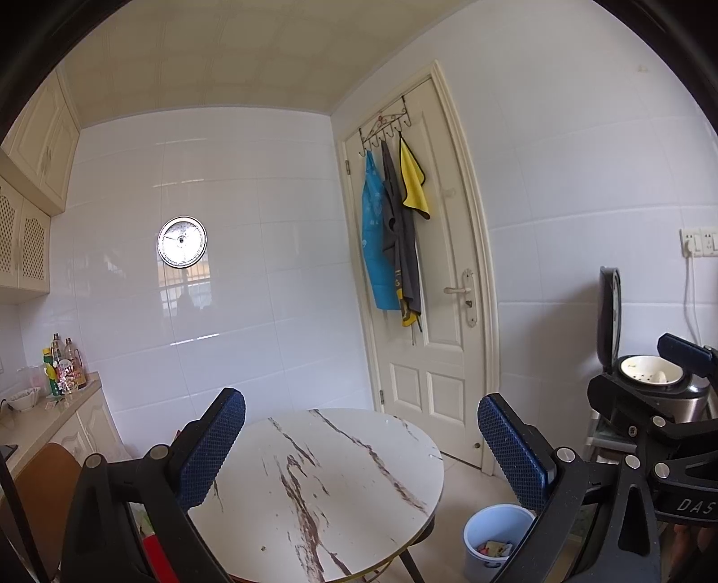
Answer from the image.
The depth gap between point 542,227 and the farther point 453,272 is 1.2 feet.
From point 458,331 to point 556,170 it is 2.7 feet.
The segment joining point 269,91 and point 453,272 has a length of 5.0 feet.
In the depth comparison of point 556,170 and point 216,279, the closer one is point 556,170.
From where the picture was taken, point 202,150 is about 4.1 feet away.
